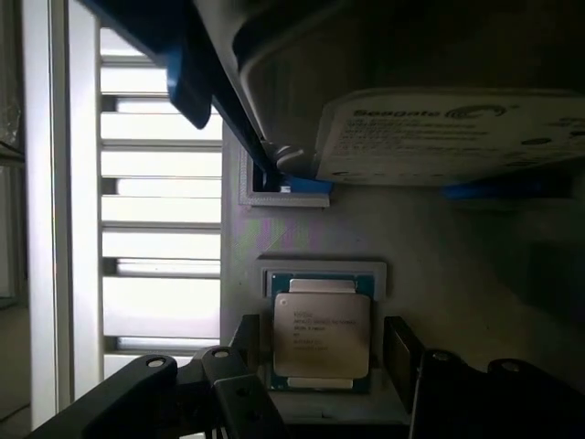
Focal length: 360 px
Question: Estimate the camera's range to the small silver-grey square cpu at (x=322, y=337). Give it in mm. A rough figure will do. Digits only.
Answer: 155

Question: For this image, determine the depth of the spot at pixel (x=498, y=262). Give it in mm. A rough figure will do. Digits only.
Answer: 165

Question: Tell me which of the spot at pixel (x=292, y=66) and the spot at pixel (x=473, y=266) sits nearer to the lens.
Answer: spot at pixel (x=292, y=66)

Question: The spot at pixel (x=389, y=245) — depth? Give it in mm. A rough figure will do. Digits only.
Answer: 166

Question: Estimate how far from the lens the spot at pixel (x=348, y=208) is. Give it in mm. A rough figure will do. Digits only.
Answer: 166

Question: From where this photo was taken, how far away is the spot at pixel (x=207, y=209)? Give it in mm. A rough figure will do. Digits only.
Answer: 175

